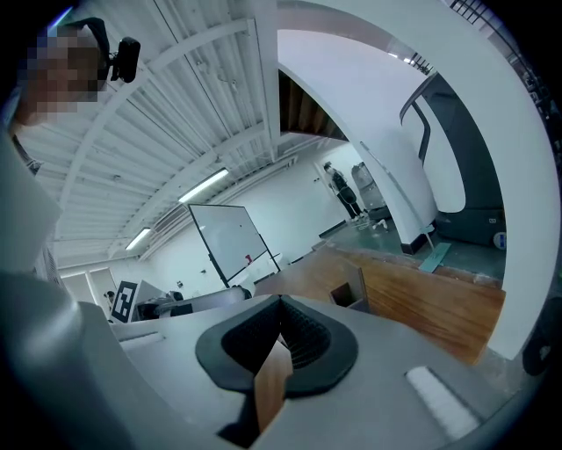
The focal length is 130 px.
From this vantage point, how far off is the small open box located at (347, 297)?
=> 0.27 metres, roughly.
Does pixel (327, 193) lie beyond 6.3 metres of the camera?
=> no
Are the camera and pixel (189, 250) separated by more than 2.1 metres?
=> yes
